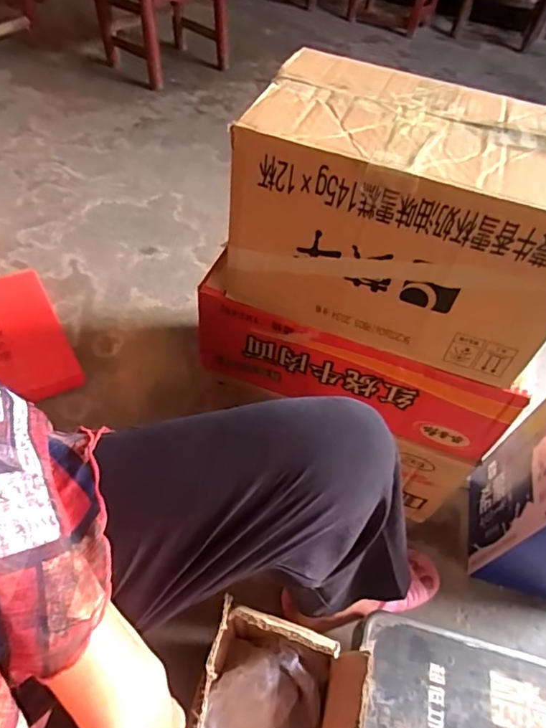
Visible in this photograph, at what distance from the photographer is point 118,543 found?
32.2cm

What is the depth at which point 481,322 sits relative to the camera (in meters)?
0.472

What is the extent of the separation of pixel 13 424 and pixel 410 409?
1.440 ft

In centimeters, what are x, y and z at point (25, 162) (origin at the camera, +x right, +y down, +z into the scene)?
(-64.9, -52.9, 128.3)

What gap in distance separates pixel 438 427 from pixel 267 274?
0.919 feet

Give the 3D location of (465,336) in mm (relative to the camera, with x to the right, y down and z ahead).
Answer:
(190, -28, 489)

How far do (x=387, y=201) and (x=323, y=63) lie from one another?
0.753ft

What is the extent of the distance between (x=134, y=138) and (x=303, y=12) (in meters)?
1.372

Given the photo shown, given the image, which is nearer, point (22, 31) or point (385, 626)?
point (385, 626)

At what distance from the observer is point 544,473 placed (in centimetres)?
60.0

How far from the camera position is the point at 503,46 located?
2.100 m

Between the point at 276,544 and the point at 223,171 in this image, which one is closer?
the point at 276,544

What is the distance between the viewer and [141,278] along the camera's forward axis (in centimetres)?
107.6

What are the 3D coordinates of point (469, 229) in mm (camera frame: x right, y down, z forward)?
(164, -113, 412)

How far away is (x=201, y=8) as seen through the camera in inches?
81.62

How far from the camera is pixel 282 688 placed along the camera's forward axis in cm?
50.9

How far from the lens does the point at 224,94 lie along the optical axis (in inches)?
64.28

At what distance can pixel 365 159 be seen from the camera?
409 millimetres

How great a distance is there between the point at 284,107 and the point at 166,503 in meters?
0.360

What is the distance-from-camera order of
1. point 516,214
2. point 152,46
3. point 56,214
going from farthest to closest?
point 152,46, point 56,214, point 516,214

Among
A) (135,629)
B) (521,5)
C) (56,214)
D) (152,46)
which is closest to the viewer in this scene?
(135,629)

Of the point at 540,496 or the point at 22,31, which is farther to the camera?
the point at 22,31

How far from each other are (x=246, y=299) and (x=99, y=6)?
1.604m
